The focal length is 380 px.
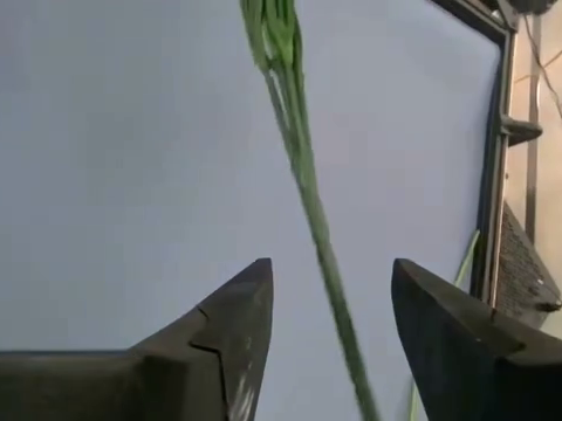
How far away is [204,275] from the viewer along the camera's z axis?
0.333 m

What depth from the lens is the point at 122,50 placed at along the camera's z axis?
33.8cm

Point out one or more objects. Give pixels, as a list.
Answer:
- stem [310, 211]

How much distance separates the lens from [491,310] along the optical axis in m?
0.072

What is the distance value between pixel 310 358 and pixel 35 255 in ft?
0.810

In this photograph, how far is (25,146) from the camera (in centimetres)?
29.7

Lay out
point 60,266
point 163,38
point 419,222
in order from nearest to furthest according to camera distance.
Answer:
point 60,266 → point 163,38 → point 419,222

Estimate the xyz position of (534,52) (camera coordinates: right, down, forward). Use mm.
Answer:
(1473, -922, 2125)

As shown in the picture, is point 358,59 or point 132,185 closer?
point 132,185

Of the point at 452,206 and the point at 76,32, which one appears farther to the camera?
the point at 452,206

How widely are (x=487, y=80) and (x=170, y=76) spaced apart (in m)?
0.445

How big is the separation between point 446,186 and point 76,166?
40.4cm

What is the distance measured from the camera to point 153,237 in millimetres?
321

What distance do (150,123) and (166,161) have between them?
3.7 cm

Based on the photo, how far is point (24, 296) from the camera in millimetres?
280

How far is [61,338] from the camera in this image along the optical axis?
284mm

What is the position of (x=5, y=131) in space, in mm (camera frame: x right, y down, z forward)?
(-208, -60, 293)

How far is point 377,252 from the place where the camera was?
40.8 centimetres
